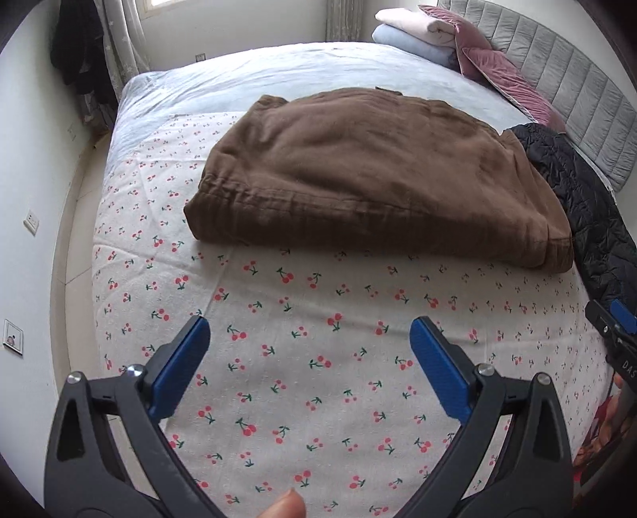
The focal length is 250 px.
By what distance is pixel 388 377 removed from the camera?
0.636 ft

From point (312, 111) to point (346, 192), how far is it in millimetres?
171

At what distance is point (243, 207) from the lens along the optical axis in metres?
0.23

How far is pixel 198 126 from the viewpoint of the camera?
0.41m

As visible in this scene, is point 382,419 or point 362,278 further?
point 362,278

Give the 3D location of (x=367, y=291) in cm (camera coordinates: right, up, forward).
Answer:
(5.7, -3.5, 23.8)

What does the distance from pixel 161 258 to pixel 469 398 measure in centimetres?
29.2

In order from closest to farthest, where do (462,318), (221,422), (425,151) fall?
(221,422)
(462,318)
(425,151)

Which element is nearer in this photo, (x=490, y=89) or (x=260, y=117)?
(x=260, y=117)

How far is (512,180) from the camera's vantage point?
281mm

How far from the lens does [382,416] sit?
173 millimetres

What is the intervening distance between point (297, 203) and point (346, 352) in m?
0.15

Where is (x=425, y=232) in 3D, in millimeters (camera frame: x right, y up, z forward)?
(121, 25, 238)

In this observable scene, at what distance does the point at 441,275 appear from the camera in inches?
9.73

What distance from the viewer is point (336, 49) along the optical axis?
836 millimetres

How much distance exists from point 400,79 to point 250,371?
897mm

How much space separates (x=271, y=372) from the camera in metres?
0.19
